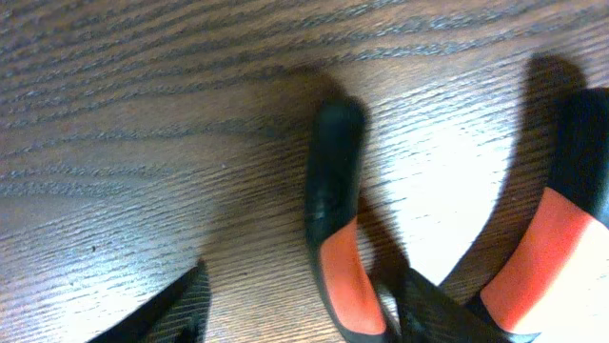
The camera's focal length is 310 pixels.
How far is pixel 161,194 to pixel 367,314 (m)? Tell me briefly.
The real-world distance between pixel 161,194 and pixel 367,314 is approximately 0.066 m.

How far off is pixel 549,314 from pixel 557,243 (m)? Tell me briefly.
The real-world distance between pixel 557,243 and pixel 549,314 is approximately 0.019 m.

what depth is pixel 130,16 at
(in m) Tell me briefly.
The camera sees pixel 130,16 at a depth of 0.070 m.

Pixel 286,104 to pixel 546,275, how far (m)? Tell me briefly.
distance from pixel 286,104 to pixel 546,275 is roughly 0.079 m

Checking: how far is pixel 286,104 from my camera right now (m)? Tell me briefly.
From the lens, pixel 286,104 is about 0.077 m away.

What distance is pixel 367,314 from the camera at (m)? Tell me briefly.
Seen from the camera, pixel 367,314 lies at a depth of 0.085 m.

